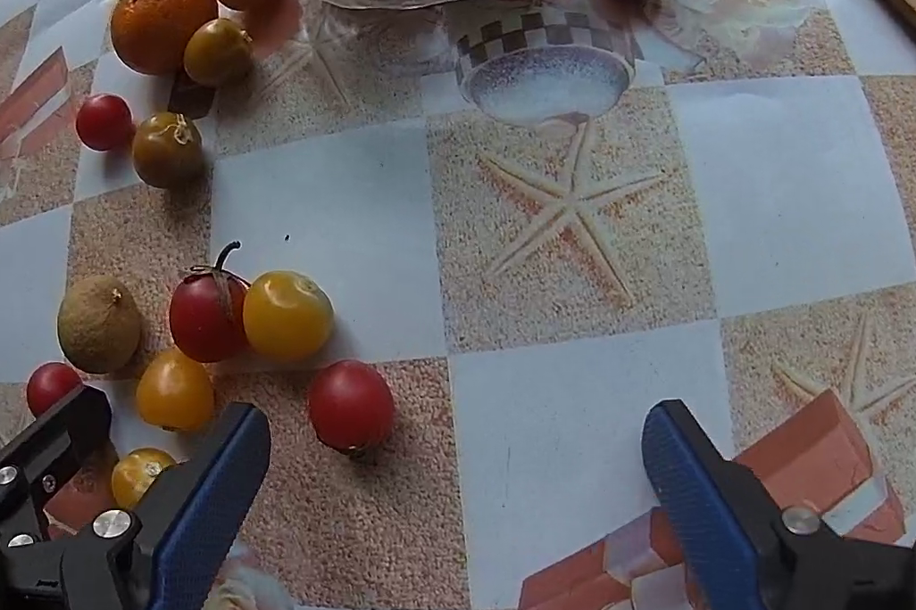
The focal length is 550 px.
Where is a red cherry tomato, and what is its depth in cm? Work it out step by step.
Position in the image: (351, 402)
Edge pixels: (335, 363), (366, 448)
Apparent size = √((366 - 335)² + (448 - 363)²) = 90 px
Physical size ≈ 2.0 cm
Distance from the camera = focal length × physical size / apparent size = 550 × 2.0 / 90 = 12.2 cm
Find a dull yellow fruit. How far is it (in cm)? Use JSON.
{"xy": [98, 322], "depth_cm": 12.4}
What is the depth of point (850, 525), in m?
0.101
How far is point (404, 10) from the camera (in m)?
0.154
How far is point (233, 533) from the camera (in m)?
0.089
